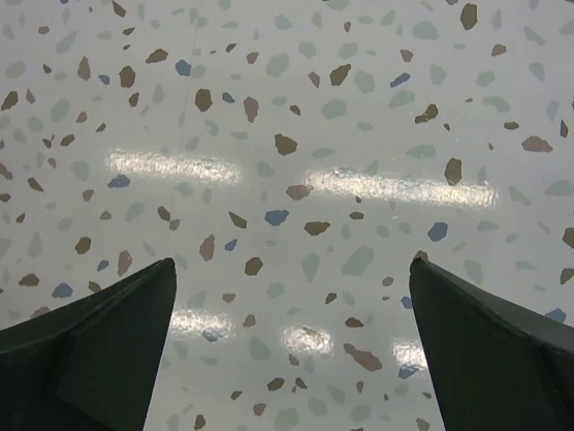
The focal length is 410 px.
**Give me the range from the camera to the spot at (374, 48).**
around 12.3 inches

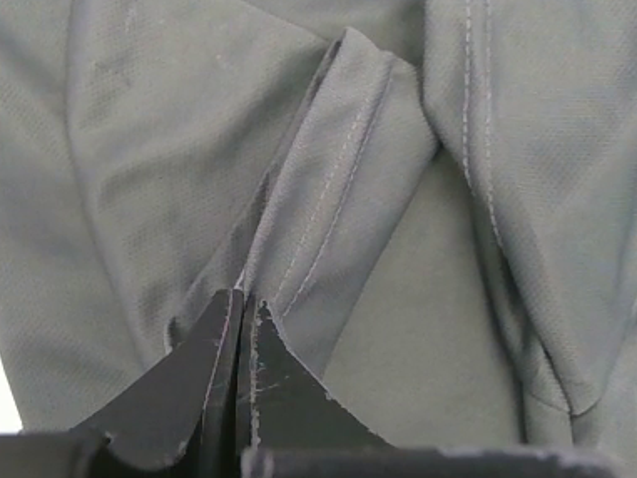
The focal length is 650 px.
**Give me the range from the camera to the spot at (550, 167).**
around 7.2 inches

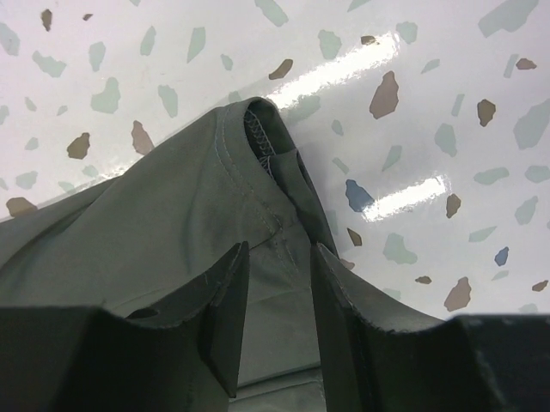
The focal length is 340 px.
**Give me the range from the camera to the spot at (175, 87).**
around 7.0 inches

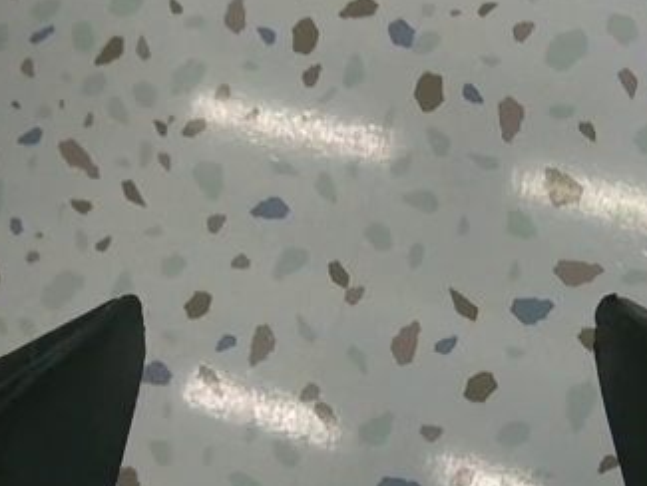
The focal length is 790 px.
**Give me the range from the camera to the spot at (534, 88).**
around 14.0 inches

